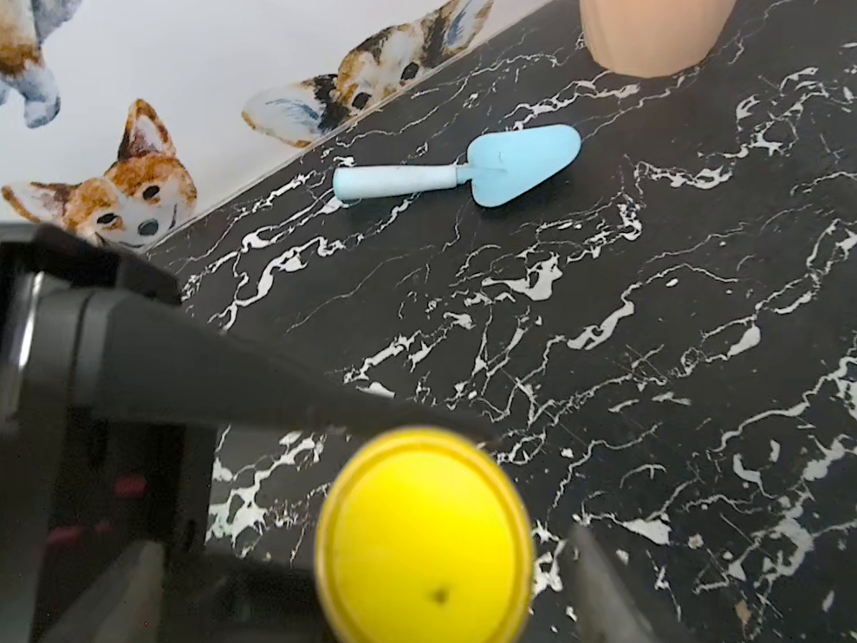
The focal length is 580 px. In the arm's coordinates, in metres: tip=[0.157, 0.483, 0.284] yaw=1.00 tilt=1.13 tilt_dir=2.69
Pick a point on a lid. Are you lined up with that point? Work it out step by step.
Lid: pixel (425, 555)
Spot straight below the gripper: (373, 572)
Gap right in the picture ≈ 0.010 m
Gap up in the picture ≈ 0.001 m
Picture right, in the arm's axes = (cos(yaw), sin(yaw)) = (cos(1.00), sin(1.00)) = (0.540, 0.841)
Picture up, in the arm's axes = (-sin(yaw), cos(yaw)) = (-0.841, 0.540)
Move = gap right * picture right + gap up * picture up = 0.010 * (0.540, 0.841) + 0.001 * (-0.841, 0.540) = (0.005, 0.009) m
Goal = tip + move = (0.157, 0.483) + (0.005, 0.009) = (0.162, 0.492) m
Distance to move = sqrt(0.005^2 + 0.009^2) = 0.010 m
Lined up (within 0.02 m)? 0.010 < 0.02, so yes
